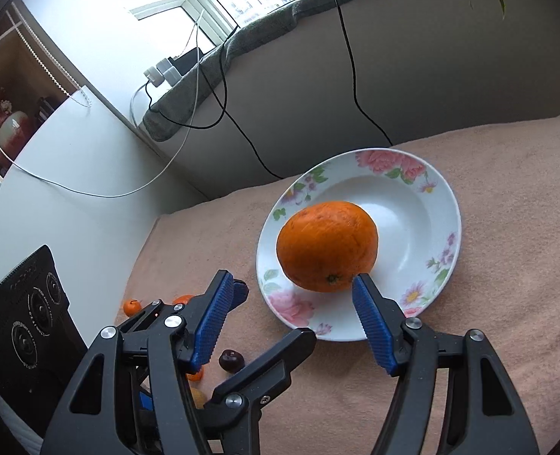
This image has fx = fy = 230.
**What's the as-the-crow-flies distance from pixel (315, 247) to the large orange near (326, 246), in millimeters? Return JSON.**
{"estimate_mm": 7}

